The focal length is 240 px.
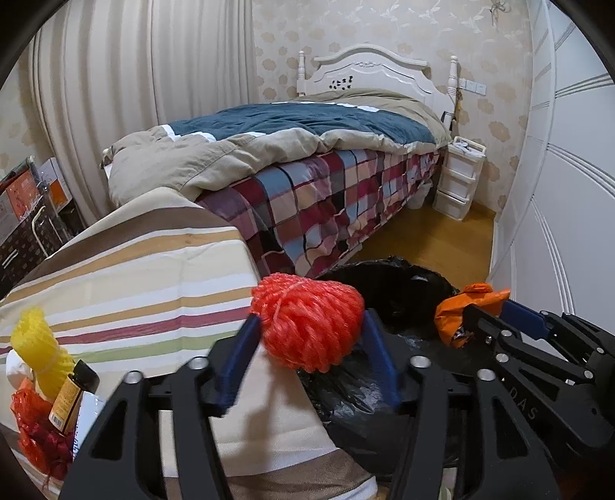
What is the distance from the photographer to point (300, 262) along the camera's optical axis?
598mm

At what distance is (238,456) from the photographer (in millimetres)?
92

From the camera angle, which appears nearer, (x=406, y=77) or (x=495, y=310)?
(x=495, y=310)

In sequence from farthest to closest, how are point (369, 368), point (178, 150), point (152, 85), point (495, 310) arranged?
point (152, 85) > point (178, 150) > point (369, 368) > point (495, 310)

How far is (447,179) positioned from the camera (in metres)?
1.405

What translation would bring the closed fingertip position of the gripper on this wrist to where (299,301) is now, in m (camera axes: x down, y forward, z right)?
(-0.014, -0.018, -0.004)

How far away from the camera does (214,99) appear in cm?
164.9

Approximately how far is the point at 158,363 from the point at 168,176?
0.301 meters

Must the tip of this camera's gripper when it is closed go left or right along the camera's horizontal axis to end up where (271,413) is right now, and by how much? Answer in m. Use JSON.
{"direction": "left", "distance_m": 0.022}

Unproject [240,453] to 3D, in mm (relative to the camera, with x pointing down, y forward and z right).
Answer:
(108, 93, -38)

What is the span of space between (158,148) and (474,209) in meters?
2.156

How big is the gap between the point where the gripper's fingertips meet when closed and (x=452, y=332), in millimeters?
109

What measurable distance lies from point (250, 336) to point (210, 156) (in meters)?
0.359

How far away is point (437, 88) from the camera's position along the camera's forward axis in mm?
1289

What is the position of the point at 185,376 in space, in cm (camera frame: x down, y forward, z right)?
(3.9, 6.3, -4.1)

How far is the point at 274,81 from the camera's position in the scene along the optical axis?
6.651ft

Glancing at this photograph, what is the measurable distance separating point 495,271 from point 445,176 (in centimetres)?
81.6

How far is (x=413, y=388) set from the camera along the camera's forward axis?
0.064 meters

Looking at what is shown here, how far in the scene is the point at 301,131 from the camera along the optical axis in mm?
480

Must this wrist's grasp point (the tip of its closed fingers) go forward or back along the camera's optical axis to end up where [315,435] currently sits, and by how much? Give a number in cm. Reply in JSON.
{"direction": "back", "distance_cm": 2.5}

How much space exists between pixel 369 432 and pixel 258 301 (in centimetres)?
24.4

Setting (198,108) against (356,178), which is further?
(198,108)

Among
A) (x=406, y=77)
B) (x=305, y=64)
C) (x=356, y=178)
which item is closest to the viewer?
(x=356, y=178)

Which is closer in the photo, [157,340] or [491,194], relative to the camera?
[157,340]

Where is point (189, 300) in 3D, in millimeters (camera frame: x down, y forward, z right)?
(35, 180, -101)

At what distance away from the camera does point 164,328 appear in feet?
0.517

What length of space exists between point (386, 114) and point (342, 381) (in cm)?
138.4
